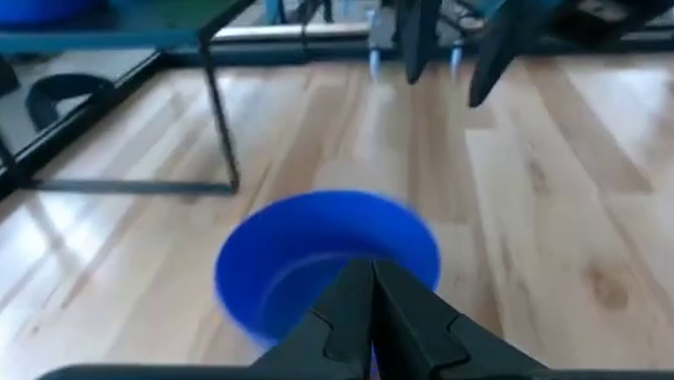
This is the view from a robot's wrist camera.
Find the depth of the point at 640,182. Answer in mm. Leave out the unit.

342

Taking depth into account, what's the distance between the point at 640,182 and the point at 290,244 (mm)? Leave out the unit.

280

So how far away from us is the point at 661,117 in this picture (mm)? Leave out the unit.

425

How far is the point at 290,244 from me, looking through this camera (mm)? Leave out the unit.

265

Does the point at 559,337 appear deeper in the image than the point at 300,183?

No.

Estimate how far the point at 661,117 lies from the point at 300,183 in the physical scene. Answer in mm. Leave out the unit.

355

